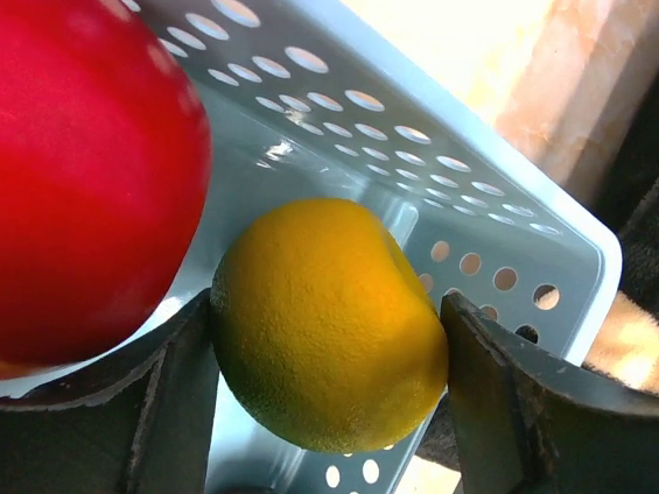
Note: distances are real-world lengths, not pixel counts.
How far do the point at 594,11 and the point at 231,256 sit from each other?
217 mm

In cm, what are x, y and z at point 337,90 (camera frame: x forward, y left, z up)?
(9.4, -0.2, 3.2)

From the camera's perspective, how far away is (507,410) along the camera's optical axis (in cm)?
8.3

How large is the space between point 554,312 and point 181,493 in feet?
0.377

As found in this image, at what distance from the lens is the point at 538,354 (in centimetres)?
9.2

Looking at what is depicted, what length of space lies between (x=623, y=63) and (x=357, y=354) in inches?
9.38

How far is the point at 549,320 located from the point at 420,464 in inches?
5.93

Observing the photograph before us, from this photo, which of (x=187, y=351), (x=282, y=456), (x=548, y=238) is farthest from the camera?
(x=282, y=456)

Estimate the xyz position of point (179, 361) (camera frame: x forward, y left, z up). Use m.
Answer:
(0.095, 0.031, -0.024)

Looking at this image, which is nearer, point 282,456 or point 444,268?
point 444,268

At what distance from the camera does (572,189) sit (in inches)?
9.86

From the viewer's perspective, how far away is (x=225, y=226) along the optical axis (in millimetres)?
155

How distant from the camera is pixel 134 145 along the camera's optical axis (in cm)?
7.6

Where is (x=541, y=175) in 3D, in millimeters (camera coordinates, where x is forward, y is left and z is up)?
(105, -49, 17)

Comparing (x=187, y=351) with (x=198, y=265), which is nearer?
(x=187, y=351)

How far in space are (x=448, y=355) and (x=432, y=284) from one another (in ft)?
0.196

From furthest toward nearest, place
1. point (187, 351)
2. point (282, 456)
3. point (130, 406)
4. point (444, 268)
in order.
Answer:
point (282, 456)
point (444, 268)
point (187, 351)
point (130, 406)

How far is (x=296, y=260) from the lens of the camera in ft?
0.366

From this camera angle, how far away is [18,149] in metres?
0.064

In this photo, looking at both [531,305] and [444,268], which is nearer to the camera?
[531,305]

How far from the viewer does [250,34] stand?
0.084 meters

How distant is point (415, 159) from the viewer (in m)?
0.123
